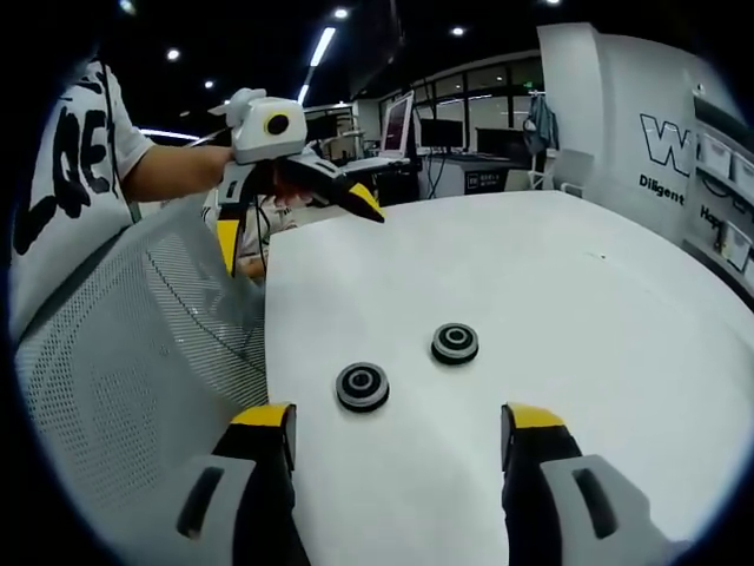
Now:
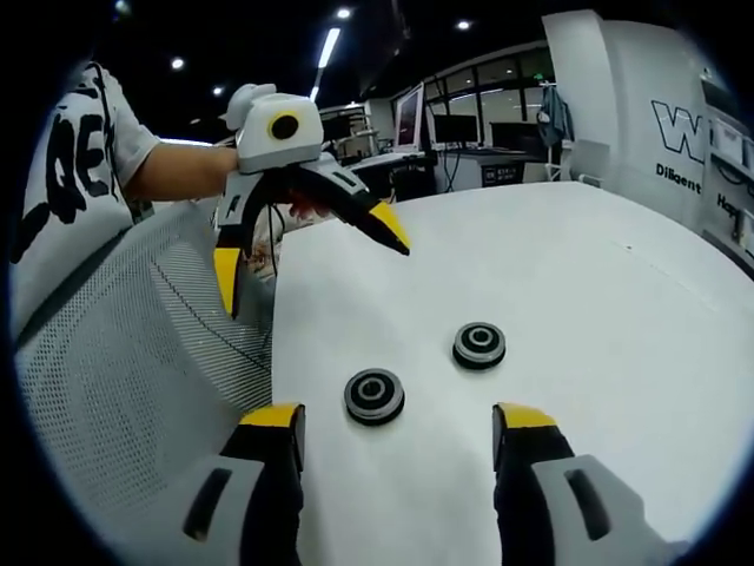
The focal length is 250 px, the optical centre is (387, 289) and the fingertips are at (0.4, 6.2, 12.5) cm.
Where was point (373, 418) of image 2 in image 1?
[361, 405]
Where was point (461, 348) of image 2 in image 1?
[438, 345]
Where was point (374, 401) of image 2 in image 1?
[362, 390]
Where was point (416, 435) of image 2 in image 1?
[400, 423]
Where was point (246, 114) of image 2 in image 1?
[245, 114]
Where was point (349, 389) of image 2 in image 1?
[340, 380]
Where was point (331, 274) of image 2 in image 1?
[317, 273]
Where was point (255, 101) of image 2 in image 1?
[252, 103]
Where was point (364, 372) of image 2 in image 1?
[354, 365]
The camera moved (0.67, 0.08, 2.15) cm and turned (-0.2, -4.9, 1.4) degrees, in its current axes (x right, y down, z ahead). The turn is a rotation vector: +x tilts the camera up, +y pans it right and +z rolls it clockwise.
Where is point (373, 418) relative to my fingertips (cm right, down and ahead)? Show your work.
In image 1: (361, 405)
Lens distortion: too large to triangulate
Depth by eye ≈ 14.9 cm
Right of the camera ≈ -0.9 cm
Down from the camera ≈ 8.5 cm
Offset = (right, down, depth) - fingertips = (-0.9, 8.5, 14.9) - (0.4, 6.2, 12.5) = (-1.3, 2.3, 2.4) cm
Is that point where the fingertips would close? no
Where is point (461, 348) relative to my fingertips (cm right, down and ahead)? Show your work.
In image 1: (438, 345)
Lens distortion: small
Corrected for the turn = (438, 345) rotated by (0.2, 4.9, -1.4) degrees = (462, 344)
Disparity in y = 344 - 348 = -4 px, too small to triangulate
Depth by eye ≈ 18.5 cm
Right of the camera ≈ 5.7 cm
Down from the camera ≈ 4.6 cm
Offset = (right, down, depth) - fingertips = (5.7, 4.6, 18.5) - (0.4, 6.2, 12.5) = (5.3, -1.6, 6.0) cm
Is that point where the fingertips would close? no
